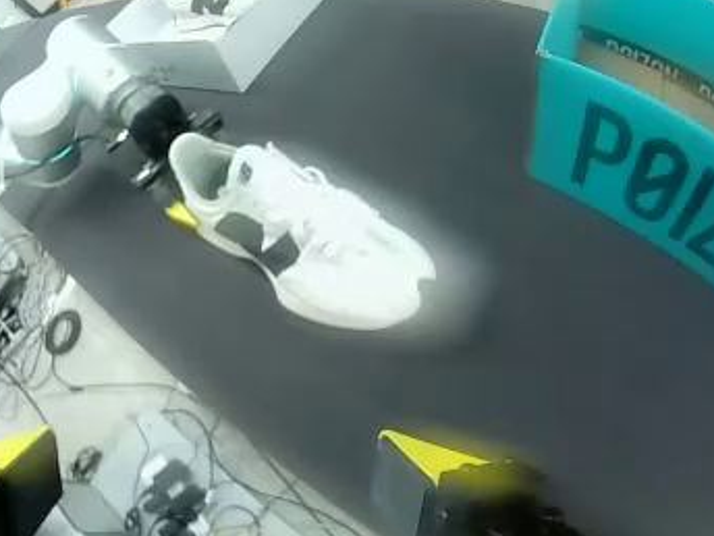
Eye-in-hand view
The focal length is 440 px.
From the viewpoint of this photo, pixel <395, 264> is 360 millimetres away.
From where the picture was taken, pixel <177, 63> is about 595 millimetres away.
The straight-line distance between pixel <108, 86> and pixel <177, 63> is 176 millimetres.
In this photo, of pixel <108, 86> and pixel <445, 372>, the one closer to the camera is pixel <445, 372>.
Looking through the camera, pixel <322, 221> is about 360 millimetres away.
